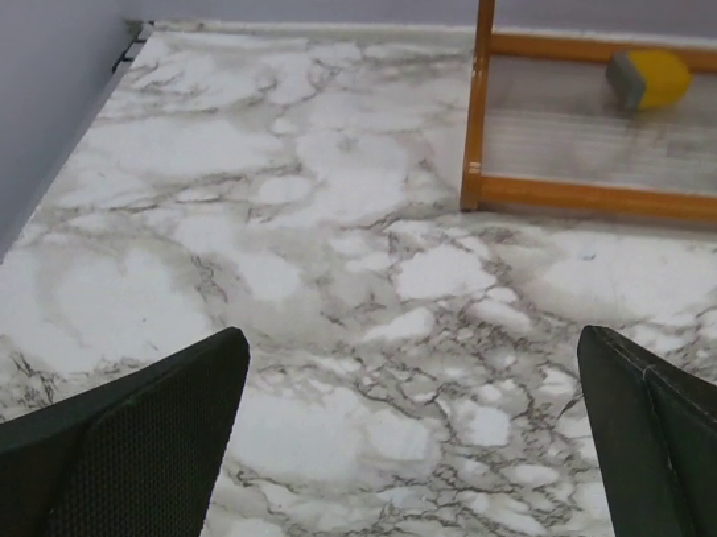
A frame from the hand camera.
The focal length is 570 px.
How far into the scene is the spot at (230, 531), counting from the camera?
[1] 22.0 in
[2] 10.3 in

[2] 10.3 in

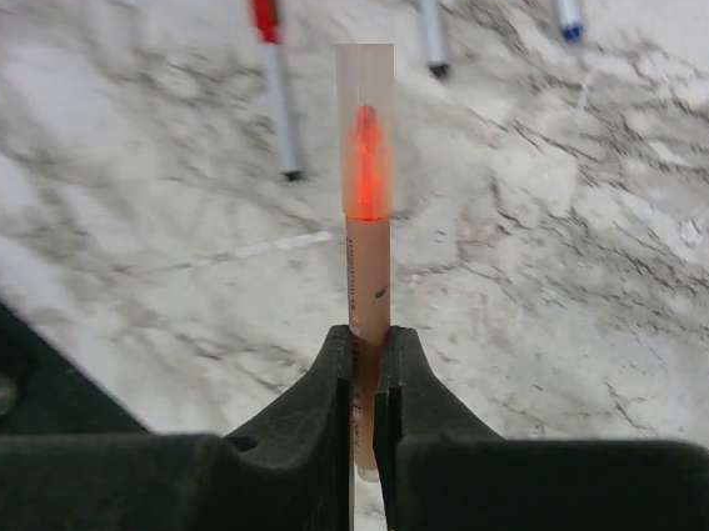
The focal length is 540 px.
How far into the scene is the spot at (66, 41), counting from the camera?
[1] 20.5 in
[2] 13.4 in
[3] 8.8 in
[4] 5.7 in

[2] 13.4 in

